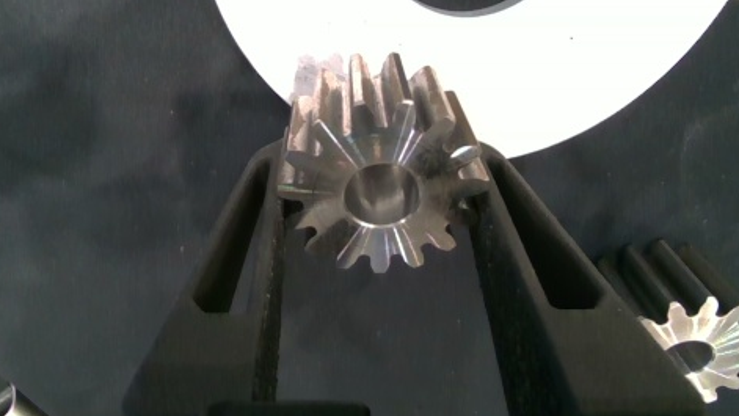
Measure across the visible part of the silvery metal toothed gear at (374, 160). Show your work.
Real span ≈ 4.7 cm
Edges: (330, 72), (423, 257)
Apparent span = sqrt((423 - 330)^2 + (257 - 72)^2) = 207 px
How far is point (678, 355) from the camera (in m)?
0.162
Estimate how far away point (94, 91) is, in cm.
15.4
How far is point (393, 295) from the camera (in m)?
0.187
